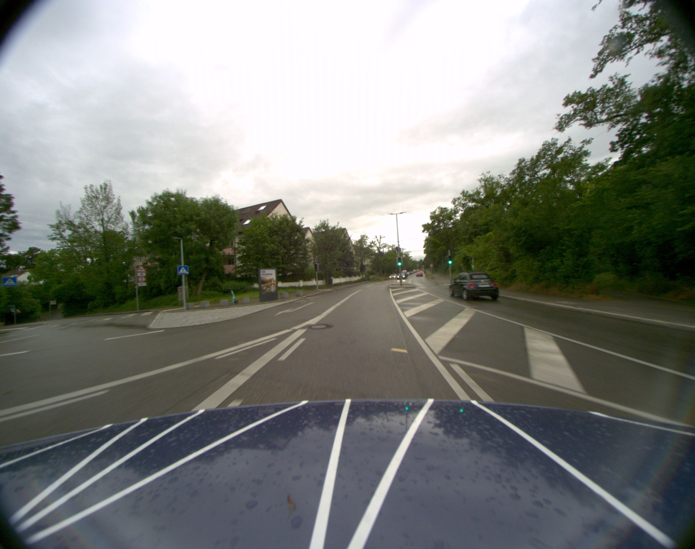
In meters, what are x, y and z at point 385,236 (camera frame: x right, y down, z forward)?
(9.29, -10.33, 62.07)

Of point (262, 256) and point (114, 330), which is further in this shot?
point (262, 256)

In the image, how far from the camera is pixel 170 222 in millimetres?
21550

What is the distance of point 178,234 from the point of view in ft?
72.2

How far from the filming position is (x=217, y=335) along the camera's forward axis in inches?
307

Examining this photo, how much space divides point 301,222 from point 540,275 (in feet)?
77.7

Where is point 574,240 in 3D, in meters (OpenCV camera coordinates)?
(11.07, -1.80, 11.98)

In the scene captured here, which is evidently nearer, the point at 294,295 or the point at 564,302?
the point at 564,302

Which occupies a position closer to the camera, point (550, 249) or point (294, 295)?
point (550, 249)

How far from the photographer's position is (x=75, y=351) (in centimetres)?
706

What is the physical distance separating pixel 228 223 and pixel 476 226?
34322 millimetres

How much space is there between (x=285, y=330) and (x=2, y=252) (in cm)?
2398

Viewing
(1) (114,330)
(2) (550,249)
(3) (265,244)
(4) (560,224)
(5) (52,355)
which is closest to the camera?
(5) (52,355)

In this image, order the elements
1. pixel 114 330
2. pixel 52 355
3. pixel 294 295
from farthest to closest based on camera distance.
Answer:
1. pixel 294 295
2. pixel 114 330
3. pixel 52 355

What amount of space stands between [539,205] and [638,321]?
9390mm

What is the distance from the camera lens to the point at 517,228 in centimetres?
1480

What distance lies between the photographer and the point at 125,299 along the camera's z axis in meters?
31.4

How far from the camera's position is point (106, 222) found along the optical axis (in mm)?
32374

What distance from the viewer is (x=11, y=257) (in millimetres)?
17281

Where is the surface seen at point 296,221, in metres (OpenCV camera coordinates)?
(-6.10, -6.44, 28.27)

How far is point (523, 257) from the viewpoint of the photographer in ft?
57.5

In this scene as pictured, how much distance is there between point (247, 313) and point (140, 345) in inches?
220

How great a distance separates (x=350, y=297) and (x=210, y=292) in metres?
15.5
